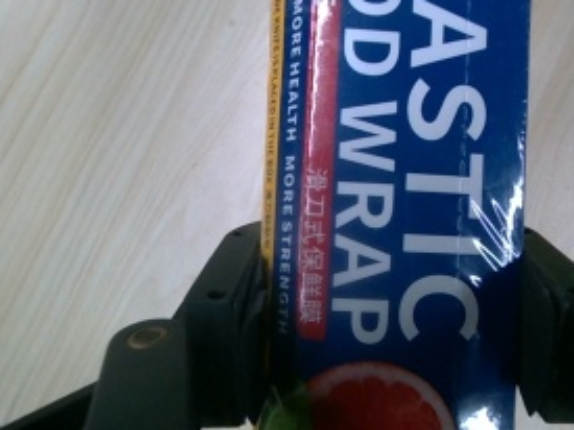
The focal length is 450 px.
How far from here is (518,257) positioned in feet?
0.26

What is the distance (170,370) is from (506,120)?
0.231ft

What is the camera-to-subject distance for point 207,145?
0.822 feet

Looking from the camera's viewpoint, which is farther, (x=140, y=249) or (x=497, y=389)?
(x=140, y=249)

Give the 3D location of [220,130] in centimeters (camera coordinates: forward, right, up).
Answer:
(25.0, -3.5, 4.6)

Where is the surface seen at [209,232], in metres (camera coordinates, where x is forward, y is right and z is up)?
(0.250, -0.041, -0.010)

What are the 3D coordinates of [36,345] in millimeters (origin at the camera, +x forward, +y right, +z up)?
(254, -134, -70)

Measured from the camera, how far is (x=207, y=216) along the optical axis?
25.0 cm

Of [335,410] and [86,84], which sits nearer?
[335,410]

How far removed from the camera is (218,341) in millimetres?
73

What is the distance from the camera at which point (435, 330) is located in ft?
0.25

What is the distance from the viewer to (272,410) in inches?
3.16

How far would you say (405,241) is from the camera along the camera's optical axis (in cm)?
7.8

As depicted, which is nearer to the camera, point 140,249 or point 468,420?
point 468,420

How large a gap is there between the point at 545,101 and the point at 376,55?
0.21m

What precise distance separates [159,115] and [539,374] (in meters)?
0.23

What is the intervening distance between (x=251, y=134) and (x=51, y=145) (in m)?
0.11

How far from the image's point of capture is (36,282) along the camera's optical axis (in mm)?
254

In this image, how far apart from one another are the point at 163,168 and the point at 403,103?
0.19 meters

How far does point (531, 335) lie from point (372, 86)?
0.05m

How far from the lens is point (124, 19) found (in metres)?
0.25
